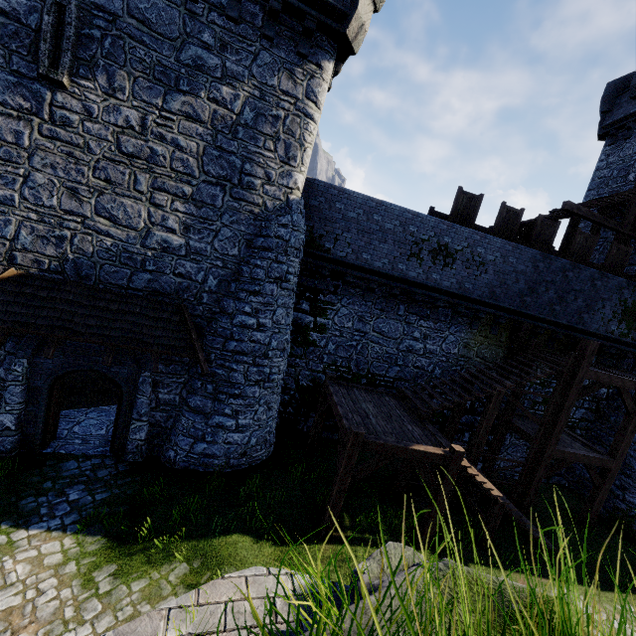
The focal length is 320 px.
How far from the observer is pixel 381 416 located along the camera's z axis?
10.0m

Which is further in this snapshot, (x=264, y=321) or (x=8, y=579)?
(x=264, y=321)

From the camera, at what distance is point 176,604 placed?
225cm

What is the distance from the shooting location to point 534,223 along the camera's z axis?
14.8 metres

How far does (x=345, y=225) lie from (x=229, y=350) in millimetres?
6234

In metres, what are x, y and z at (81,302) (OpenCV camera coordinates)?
(-6.40, -0.42, 8.62)

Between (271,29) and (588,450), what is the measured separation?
59.1 ft

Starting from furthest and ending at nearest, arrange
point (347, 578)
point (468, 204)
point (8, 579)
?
point (468, 204)
point (347, 578)
point (8, 579)

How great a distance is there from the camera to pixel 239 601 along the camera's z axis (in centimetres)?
238

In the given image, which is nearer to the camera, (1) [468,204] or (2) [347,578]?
(2) [347,578]

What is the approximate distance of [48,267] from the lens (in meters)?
8.55

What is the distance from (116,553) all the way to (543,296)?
16777 millimetres

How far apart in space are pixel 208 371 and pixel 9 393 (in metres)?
5.37

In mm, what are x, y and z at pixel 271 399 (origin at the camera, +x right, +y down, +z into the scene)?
(-1579, 2802, 10867)

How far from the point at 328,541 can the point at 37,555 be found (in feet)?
21.5

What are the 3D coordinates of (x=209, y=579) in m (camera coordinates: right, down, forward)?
(-2.43, 5.85, 7.11)

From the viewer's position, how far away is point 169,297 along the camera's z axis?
9609 mm

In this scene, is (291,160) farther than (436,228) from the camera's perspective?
No

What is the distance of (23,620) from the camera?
5.72 metres

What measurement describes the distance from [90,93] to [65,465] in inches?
400

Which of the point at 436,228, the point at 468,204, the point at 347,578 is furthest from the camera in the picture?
the point at 468,204

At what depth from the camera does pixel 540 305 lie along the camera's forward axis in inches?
538

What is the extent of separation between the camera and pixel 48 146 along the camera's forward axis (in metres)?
7.99
